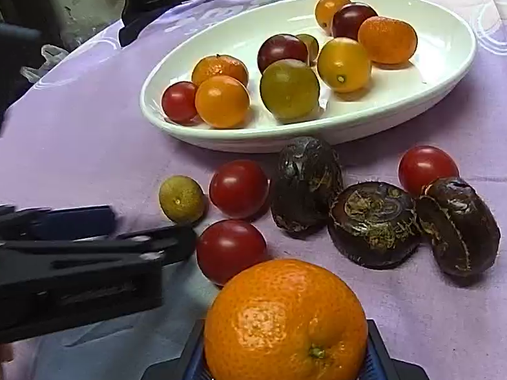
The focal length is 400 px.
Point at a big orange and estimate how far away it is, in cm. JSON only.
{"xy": [285, 330], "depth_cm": 9.5}
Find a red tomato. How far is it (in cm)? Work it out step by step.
Location: (232, 246)
Edge pixels: (198, 266), (258, 230)
Size in the image = √((258 - 198)² + (266 - 230)²) = 70 px
Physical size ≈ 3.2 cm
Depth = focal length × physical size / size in the image = 400 × 3.2 / 70 = 18.3 cm
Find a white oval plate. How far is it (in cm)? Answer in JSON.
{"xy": [350, 123], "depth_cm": 19.0}
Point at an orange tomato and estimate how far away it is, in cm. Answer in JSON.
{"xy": [221, 100], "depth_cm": 24.3}
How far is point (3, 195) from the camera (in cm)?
31.3
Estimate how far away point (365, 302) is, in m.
0.161
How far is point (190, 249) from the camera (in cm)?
20.0
